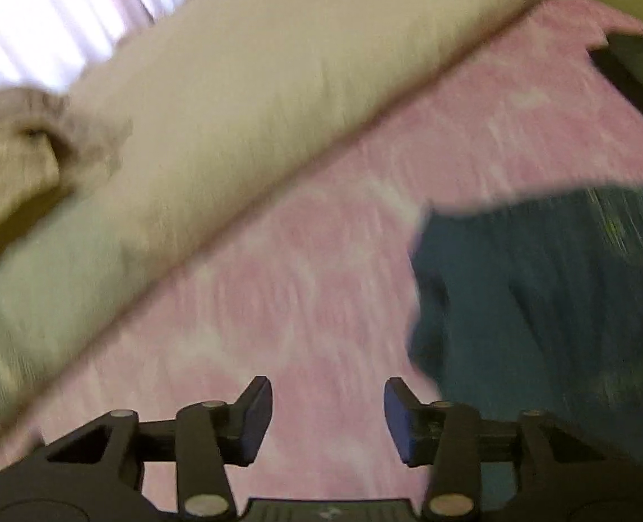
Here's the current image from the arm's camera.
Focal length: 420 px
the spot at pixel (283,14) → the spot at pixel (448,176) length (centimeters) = 42.5
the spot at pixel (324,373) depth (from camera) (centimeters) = 39.4
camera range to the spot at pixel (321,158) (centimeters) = 55.4
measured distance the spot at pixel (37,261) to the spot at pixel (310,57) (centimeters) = 47.0
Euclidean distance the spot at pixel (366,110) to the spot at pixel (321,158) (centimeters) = 9.3
